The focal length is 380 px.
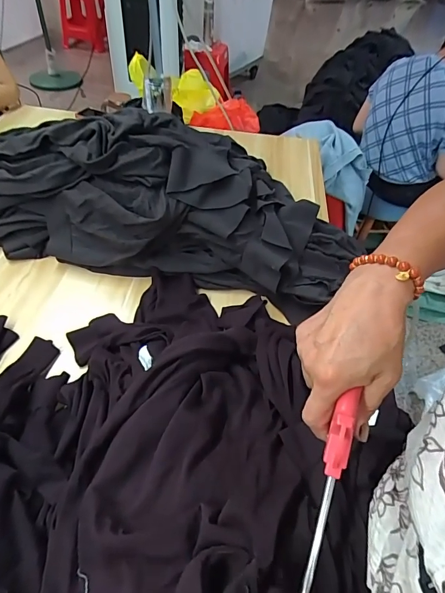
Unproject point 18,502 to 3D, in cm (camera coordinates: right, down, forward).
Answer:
(-24.1, 24.4, 44.9)

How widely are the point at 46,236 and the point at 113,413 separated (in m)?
0.45

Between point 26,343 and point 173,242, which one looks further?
point 173,242

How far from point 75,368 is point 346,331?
0.47 meters

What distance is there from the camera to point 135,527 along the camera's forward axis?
0.35m

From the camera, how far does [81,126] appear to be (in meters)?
0.69

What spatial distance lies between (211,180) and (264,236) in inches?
5.62

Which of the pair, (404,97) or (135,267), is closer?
(135,267)

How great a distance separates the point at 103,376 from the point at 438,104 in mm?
1549

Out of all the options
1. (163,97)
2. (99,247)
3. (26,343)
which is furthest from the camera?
(163,97)

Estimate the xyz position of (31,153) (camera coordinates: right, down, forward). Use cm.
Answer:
(-36.3, -27.2, 72.4)

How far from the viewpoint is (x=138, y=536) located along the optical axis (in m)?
0.34

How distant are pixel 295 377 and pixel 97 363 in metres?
0.28

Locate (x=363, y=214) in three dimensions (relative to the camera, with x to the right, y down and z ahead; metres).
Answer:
(0.687, -0.399, 1.850)

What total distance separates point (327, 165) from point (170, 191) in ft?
3.04

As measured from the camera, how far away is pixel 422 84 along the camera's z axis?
1436 mm

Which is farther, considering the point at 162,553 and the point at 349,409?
the point at 162,553

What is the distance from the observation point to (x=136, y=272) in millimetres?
748

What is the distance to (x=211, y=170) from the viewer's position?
714mm

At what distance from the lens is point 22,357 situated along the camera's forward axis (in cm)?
60.0

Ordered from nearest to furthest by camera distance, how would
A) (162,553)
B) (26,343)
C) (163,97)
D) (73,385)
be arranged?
1. (162,553)
2. (73,385)
3. (26,343)
4. (163,97)

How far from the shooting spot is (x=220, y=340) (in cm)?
52.1

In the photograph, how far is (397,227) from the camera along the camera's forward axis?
358 millimetres
